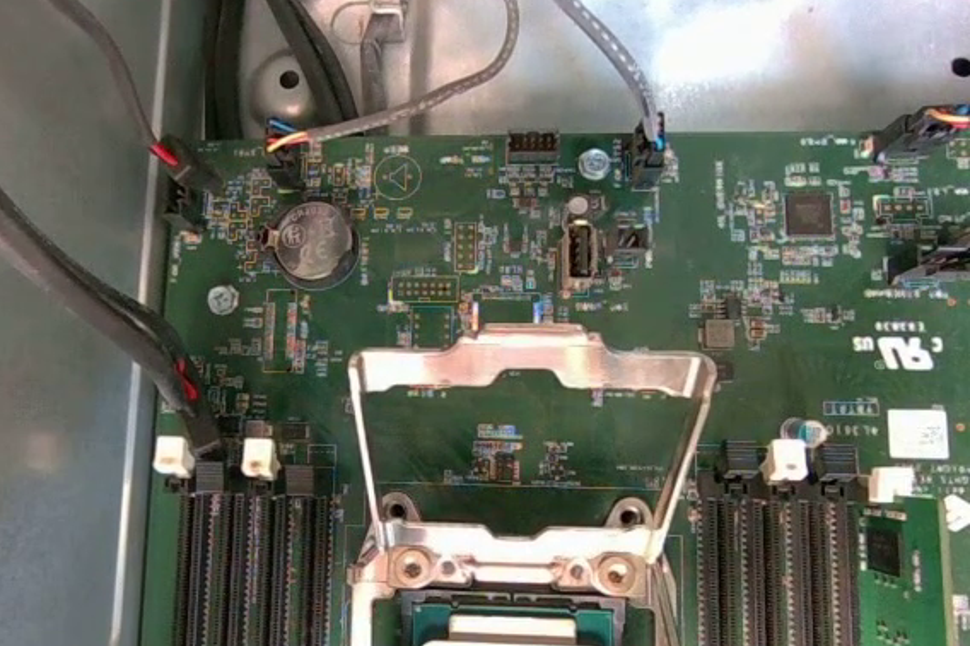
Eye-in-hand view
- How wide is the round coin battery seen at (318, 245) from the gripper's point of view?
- 0.02m.
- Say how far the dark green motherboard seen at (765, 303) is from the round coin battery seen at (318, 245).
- 0.11m.
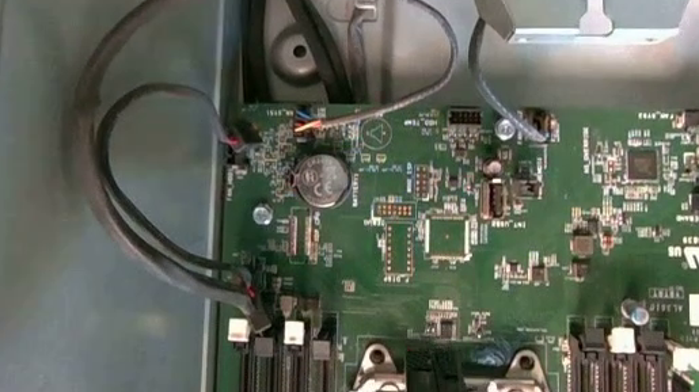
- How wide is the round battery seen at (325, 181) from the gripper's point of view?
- 0.02m.
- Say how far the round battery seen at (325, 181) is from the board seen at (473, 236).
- 0.06m.
